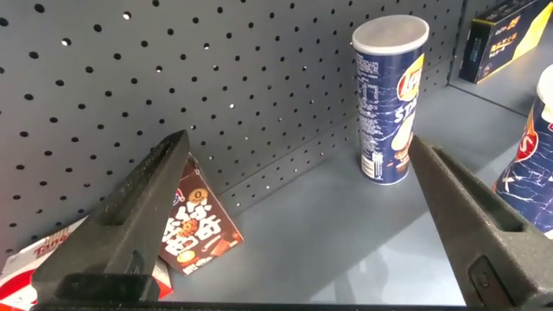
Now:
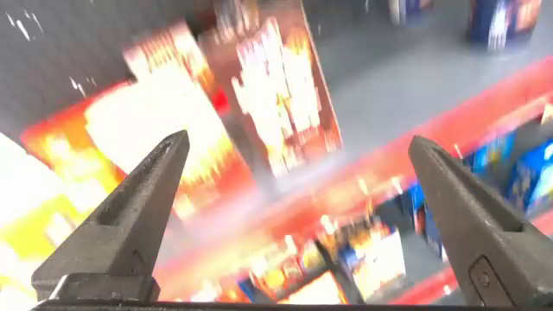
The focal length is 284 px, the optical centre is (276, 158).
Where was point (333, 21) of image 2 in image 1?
[297, 170]
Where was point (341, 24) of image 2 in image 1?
[306, 172]
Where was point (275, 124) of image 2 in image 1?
out of view
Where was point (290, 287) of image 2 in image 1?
out of view
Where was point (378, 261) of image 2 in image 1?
out of view
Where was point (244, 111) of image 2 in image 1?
out of view
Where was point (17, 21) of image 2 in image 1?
out of view
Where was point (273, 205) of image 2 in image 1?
out of view
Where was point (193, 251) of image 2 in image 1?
out of view
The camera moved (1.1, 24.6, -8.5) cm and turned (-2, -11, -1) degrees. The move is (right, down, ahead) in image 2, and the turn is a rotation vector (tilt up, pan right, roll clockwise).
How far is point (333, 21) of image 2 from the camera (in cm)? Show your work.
In image 1: (297, 170)
Lens distortion: small
With the camera's turn undone = (297, 170) rotated by (2, 11, 1) degrees = (353, 161)
Shift in y = 161 − 21 = 140 px
Pixels from centre = 161 − 158 = 3 px
Depth = (focal length × move down − pixels from centre × move ahead) ÷ shift = (284 × 24.6 − 3 × (-8.5)) ÷ 140 = (6986.4 − (-25.5)) ÷ 140 = 7011.9 ÷ 140 = 50.1 cm
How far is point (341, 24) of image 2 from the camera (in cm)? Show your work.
In image 1: (306, 172)
Lens distortion: small
With the camera's turn undone = (306, 172) rotated by (2, 11, 1) degrees = (363, 163)
Shift in y = 163 − 24 = 139 px
Pixels from centre = 163 − 158 = 5 px
Depth = (focal length × move down − pixels from centre × move ahead) ÷ shift = (284 × 24.6 − 5 × (-8.5)) ÷ 139 = (6986.4 − (-42.5)) ÷ 139 = 7028.9 ÷ 139 = 50.6 cm
